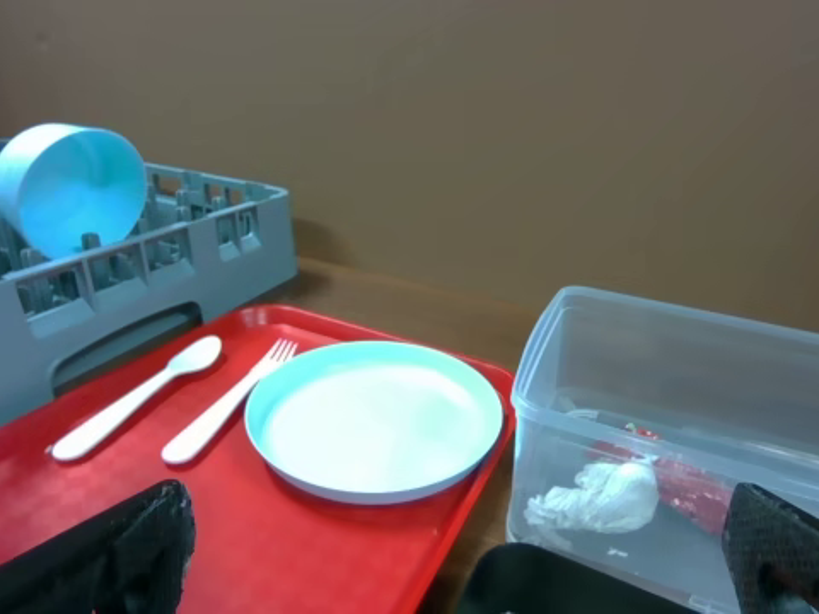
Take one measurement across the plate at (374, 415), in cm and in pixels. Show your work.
Real size ≈ 17.7 cm
Opposite edges: (246, 422), (500, 422)
Size in the image = 500 − 246 = 254 px
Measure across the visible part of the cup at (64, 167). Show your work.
Real size ≈ 9.4 cm
Opposite edges: (51, 123), (84, 232)
Size in the image = √((84 − 51)² + (232 − 123)²) = 114 px
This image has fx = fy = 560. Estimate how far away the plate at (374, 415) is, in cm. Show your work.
Distance from the camera = focal length × real size / size in the image = 560 × 17.7 / 254 = 39.0 cm
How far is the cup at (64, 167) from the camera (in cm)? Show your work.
Distance from the camera = focal length × real size / size in the image = 560 × 9.4 / 114 = 46.2 cm
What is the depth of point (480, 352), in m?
0.530
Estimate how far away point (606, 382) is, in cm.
43.8
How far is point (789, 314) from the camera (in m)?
0.537
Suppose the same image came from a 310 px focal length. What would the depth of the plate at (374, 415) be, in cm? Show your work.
Distance from the camera = focal length × real size / size in the image = 310 × 17.7 / 254 = 21.6 cm
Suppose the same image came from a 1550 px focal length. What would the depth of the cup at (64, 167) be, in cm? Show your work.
Distance from the camera = focal length × real size / size in the image = 1550 × 9.4 / 114 = 127.8 cm
